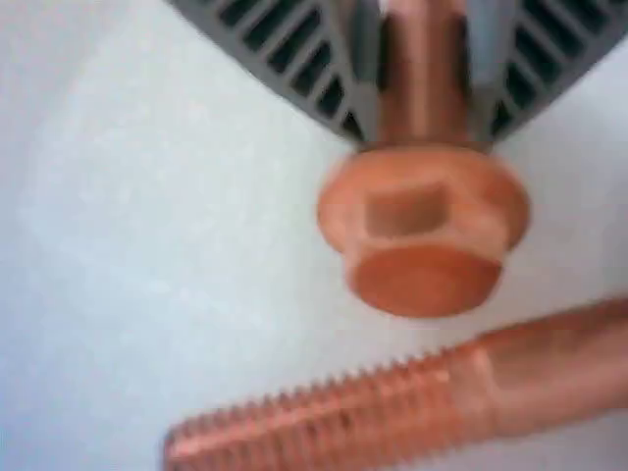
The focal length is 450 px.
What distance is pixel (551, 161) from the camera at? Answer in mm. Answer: About 93 mm.
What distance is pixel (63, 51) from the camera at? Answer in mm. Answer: About 93 mm.
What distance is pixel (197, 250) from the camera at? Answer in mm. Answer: About 115 mm.
